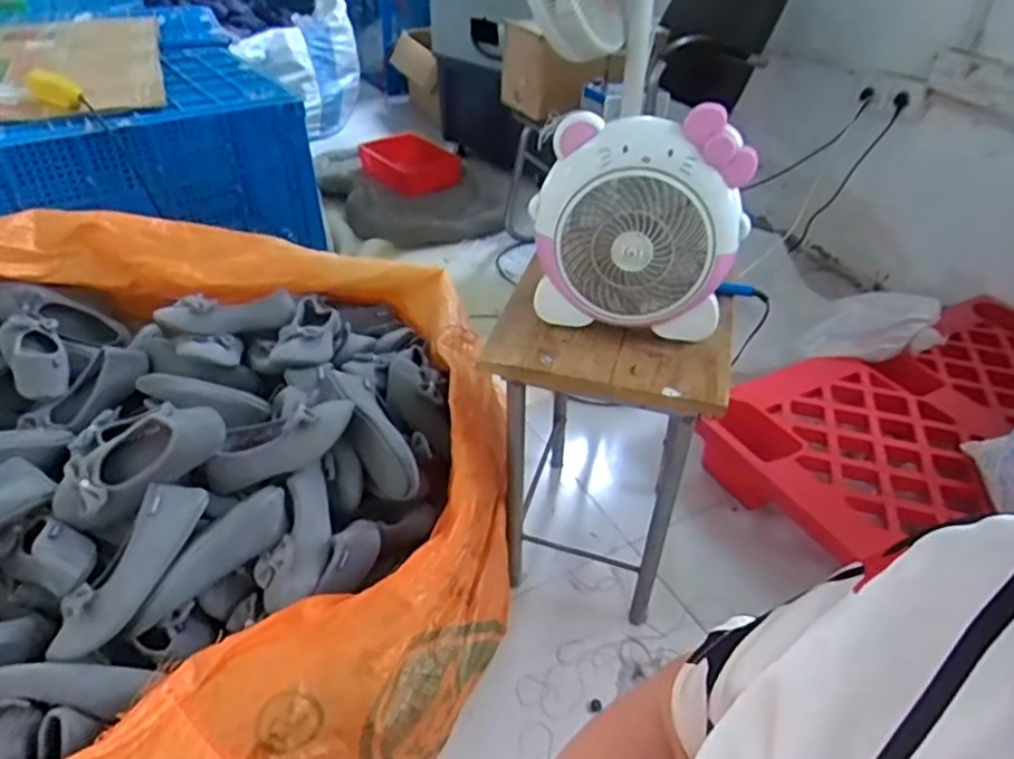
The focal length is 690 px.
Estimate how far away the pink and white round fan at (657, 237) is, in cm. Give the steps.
Endpoints: (696, 106), (696, 342)
True size ≈ 29.1 cm
Size in pixels = 342 - 106 = 236 px
Distance = focal length × true size / size in pixels = 690 × 29.1 / 236 = 85.1 cm
